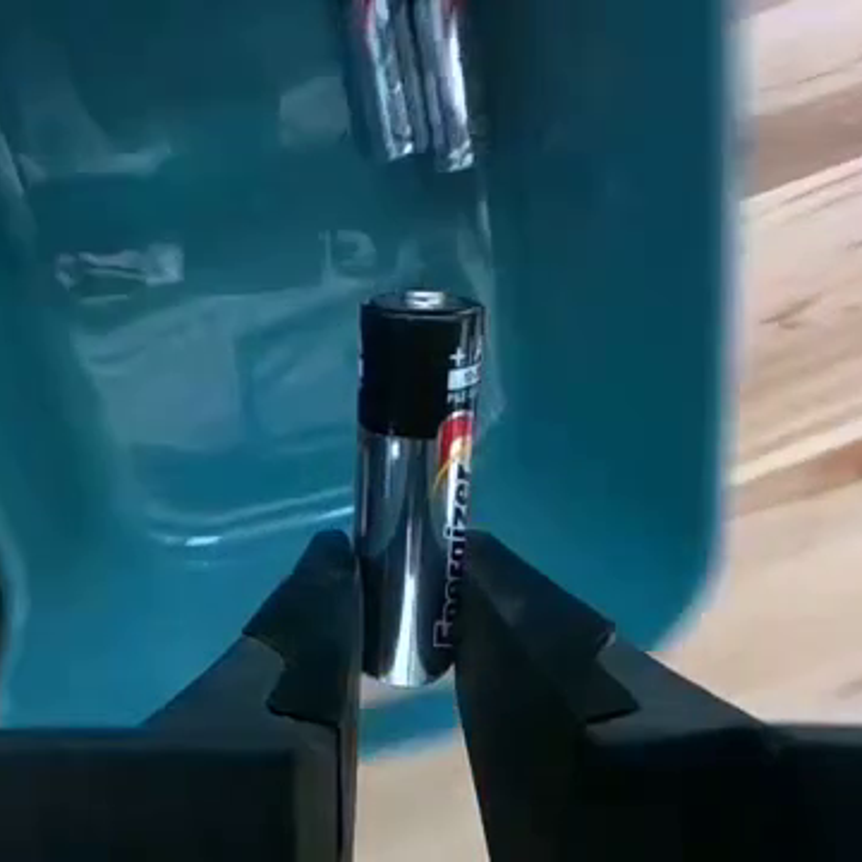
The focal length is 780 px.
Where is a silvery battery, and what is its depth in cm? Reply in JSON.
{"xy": [389, 99], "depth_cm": 18.3}
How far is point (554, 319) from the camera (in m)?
0.191
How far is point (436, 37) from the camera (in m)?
0.177
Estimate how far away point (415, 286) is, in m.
0.203
